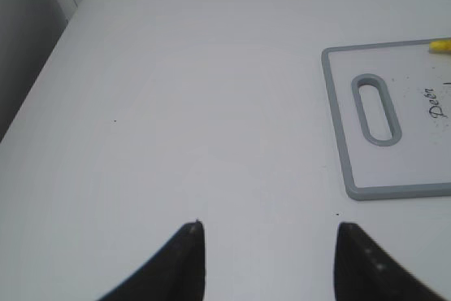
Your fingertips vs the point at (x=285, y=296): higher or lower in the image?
Higher.
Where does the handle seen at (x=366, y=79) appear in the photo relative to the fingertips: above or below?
Above.
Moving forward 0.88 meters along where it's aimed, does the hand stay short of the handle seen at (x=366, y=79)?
Nope.
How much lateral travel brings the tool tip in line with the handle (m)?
0.121 meters to the right.
